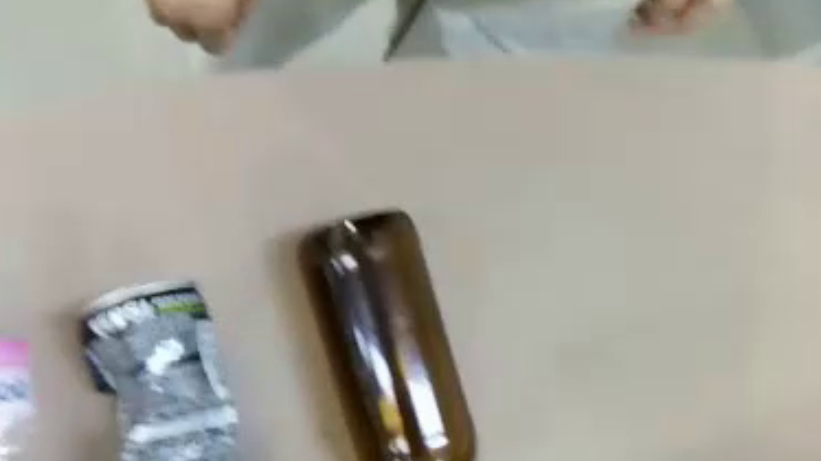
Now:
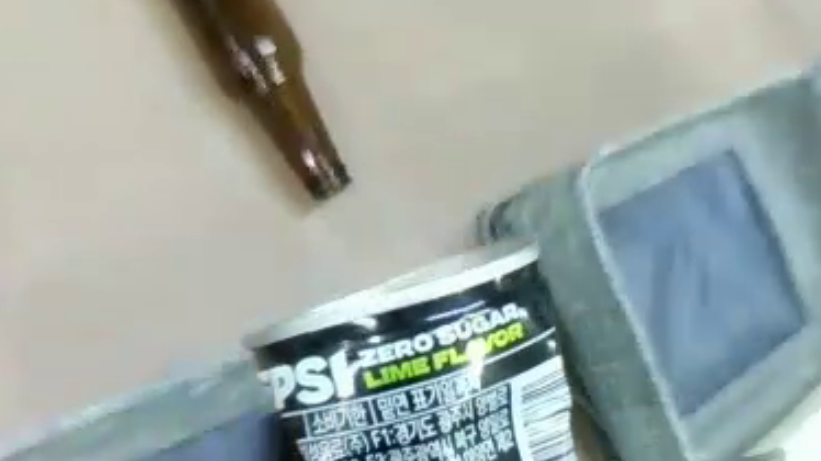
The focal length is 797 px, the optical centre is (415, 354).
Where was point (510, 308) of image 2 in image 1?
moved
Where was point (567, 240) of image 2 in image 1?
out of view
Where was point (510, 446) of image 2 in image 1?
out of view
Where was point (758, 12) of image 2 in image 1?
out of view
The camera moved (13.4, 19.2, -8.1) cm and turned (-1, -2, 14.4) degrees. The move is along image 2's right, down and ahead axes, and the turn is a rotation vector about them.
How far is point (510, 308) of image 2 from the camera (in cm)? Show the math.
Same point in image 1: it moved, so can't triangulate
Estimated depth ≈ 11.7 cm
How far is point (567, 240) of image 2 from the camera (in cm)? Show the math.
Same point in image 1: out of view, so can't triangulate
Estimated depth ≈ 43.4 cm
